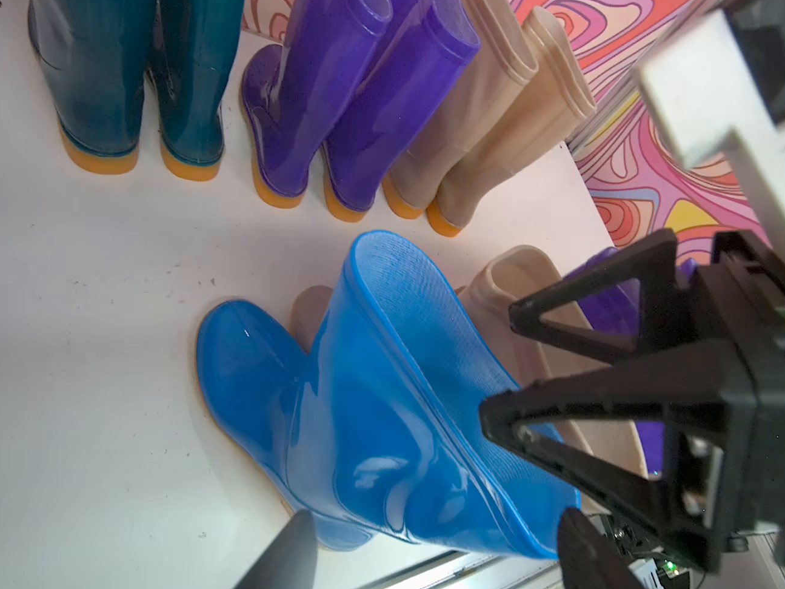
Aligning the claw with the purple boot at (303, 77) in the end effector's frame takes 12.2 centimetres to the left and 9.2 centimetres up.
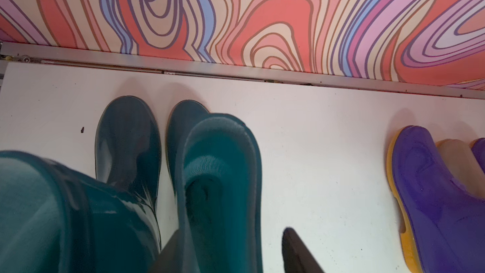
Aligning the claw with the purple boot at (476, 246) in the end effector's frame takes 32.4 centimetres to the right and 19.3 centimetres down.
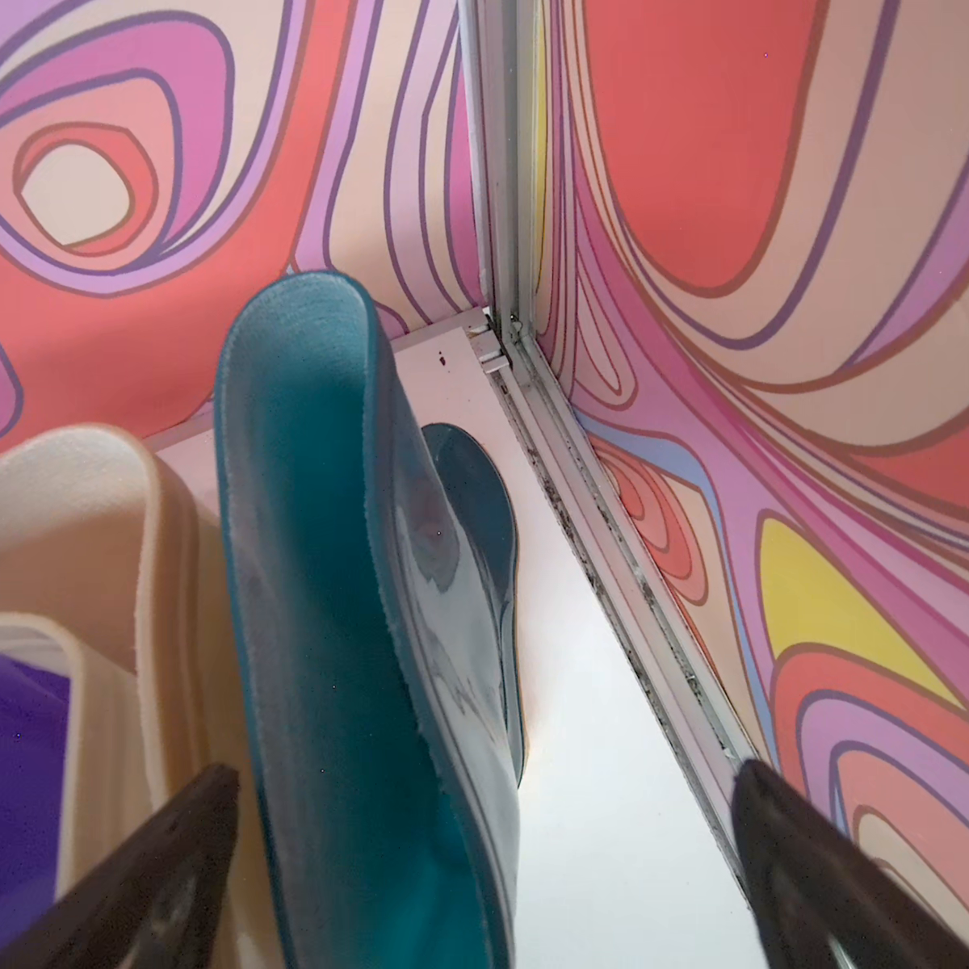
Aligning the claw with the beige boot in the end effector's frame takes 10.5 centimetres to the left and 2.4 centimetres up.
